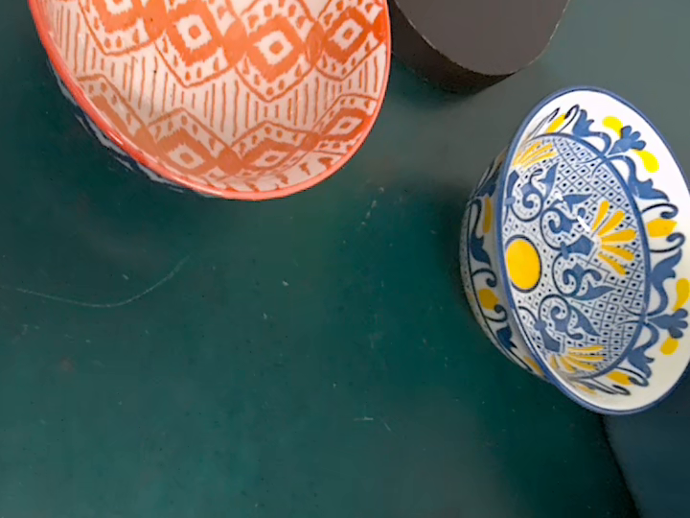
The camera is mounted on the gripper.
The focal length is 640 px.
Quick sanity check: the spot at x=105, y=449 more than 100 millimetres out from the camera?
Yes
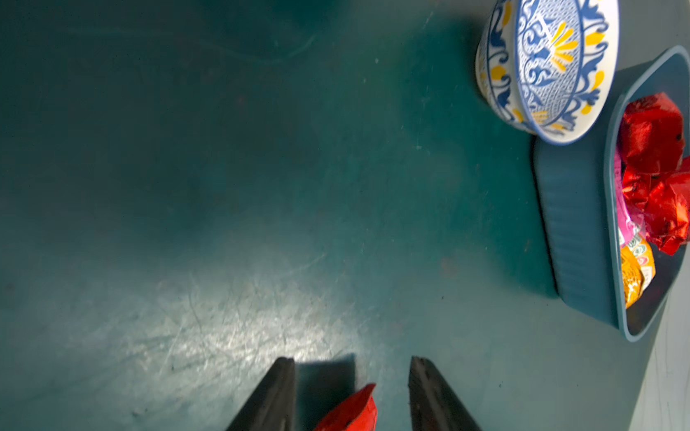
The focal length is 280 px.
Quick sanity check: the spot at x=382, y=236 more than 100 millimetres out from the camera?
Yes
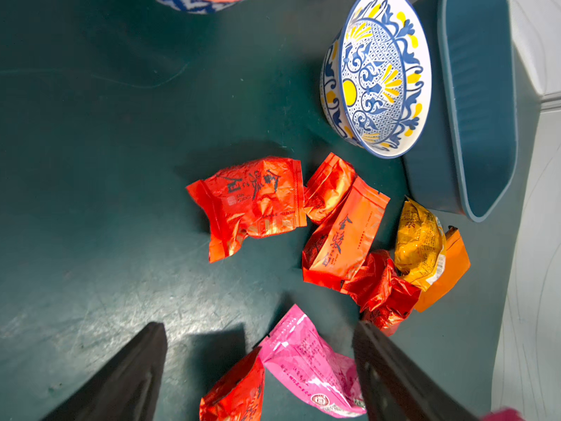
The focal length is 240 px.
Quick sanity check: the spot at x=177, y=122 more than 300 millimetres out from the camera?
No
